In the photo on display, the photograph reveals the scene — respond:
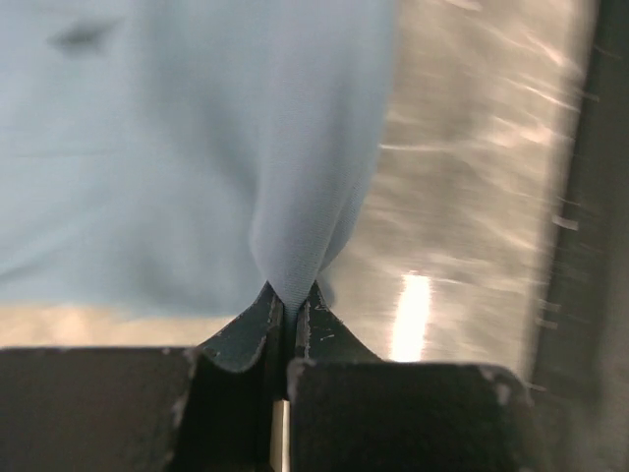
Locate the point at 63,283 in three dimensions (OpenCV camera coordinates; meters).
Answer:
(-0.166, 0.030, 0.253)

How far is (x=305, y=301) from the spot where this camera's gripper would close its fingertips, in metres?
0.035

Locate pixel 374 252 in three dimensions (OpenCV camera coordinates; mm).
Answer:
(39, 9, 244)

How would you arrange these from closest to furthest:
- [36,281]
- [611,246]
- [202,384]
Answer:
[202,384] < [611,246] < [36,281]

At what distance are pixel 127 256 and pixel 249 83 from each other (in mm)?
136

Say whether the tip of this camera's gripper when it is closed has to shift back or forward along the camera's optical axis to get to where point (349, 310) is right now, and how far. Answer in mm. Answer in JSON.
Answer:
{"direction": "forward", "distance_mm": 97}

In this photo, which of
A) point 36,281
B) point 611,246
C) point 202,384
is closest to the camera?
point 202,384

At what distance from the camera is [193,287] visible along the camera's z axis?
0.817 ft

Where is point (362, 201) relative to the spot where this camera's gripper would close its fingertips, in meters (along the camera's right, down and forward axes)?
(0.037, -0.041, 0.094)

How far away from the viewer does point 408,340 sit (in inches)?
9.64

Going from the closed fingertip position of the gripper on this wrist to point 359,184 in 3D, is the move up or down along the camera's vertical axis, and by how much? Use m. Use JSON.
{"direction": "up", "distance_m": 0.052}

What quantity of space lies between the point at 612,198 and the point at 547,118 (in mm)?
62

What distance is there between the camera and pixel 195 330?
0.828 feet

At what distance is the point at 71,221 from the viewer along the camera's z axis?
25.0 cm

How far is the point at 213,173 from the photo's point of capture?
0.245m

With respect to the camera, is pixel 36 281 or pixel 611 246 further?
pixel 36 281

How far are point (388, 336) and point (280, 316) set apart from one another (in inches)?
6.31

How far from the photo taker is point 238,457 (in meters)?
0.055

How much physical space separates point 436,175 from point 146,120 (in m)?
0.187

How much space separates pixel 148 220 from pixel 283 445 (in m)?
0.204

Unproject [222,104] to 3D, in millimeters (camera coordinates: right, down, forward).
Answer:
(-57, -84, 242)

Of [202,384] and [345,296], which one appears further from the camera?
[345,296]

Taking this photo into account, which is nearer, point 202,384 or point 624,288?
point 202,384

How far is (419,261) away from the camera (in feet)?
0.796

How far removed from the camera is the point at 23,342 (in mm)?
260

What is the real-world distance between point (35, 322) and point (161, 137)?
0.153 metres

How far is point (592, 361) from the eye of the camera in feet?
0.773
